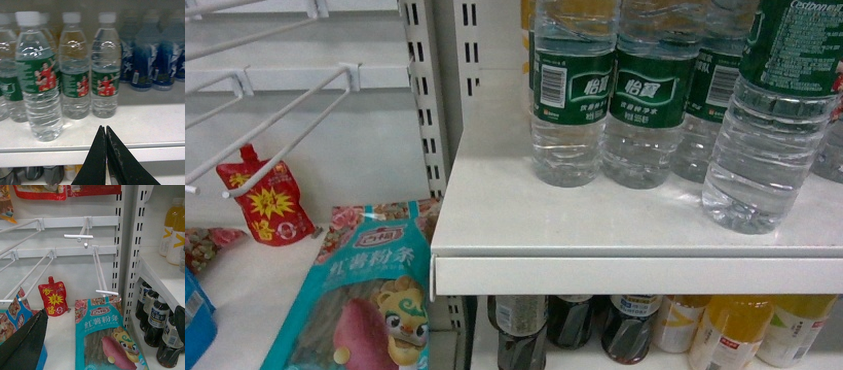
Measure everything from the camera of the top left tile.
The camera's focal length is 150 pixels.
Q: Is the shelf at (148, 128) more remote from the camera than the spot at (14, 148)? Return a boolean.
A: true
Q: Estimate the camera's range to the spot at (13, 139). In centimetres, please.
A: Roughly 30.9 cm.
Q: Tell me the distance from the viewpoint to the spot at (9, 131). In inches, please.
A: Looks like 12.8 in.
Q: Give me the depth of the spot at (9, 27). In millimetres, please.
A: 280 mm or so.
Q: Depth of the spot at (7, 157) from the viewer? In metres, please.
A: It's about 0.283 m away.
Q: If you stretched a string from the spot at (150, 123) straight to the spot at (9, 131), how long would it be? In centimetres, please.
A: About 31.7 cm.
